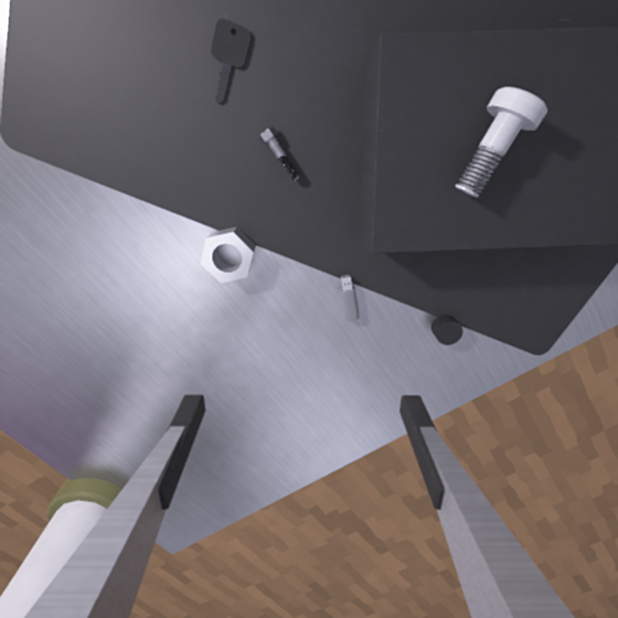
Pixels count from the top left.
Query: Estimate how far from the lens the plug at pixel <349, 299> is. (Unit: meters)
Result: 0.33
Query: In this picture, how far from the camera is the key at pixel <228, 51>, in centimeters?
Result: 26
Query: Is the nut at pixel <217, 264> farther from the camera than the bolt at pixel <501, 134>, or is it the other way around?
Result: nut
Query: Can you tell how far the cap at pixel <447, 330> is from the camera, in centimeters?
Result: 34
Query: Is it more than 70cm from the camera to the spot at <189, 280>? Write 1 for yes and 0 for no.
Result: 0
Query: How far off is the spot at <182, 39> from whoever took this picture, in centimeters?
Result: 25
